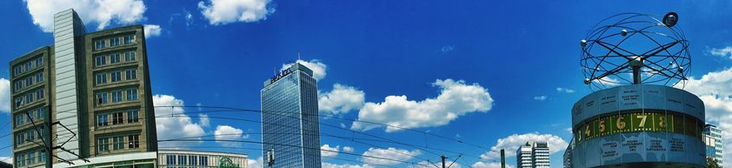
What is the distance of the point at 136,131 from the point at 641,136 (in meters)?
47.4

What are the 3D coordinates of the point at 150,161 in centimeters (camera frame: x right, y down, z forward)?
(-1758, 636, 5624)

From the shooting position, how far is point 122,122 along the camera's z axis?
6159cm

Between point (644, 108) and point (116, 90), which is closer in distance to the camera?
point (644, 108)

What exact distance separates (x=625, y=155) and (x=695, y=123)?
4.01m

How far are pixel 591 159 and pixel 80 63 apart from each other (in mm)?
49749

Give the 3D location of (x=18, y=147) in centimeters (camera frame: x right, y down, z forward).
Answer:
(-3407, 626, 6815)

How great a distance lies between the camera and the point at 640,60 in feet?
93.2

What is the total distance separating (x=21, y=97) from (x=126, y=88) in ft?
45.8

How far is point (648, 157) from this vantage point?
2562cm

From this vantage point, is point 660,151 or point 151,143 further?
point 151,143

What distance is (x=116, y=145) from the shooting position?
201 feet

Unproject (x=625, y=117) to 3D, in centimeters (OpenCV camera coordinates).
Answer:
(1039, 132, 2632)

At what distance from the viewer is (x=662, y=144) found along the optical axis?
2571 cm

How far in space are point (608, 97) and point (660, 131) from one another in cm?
244

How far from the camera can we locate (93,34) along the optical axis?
62.3 metres

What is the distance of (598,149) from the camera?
27154mm

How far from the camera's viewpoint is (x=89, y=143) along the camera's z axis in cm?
6148

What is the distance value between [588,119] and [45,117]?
2284cm

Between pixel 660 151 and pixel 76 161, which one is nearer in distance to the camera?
pixel 660 151

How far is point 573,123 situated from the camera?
30310mm
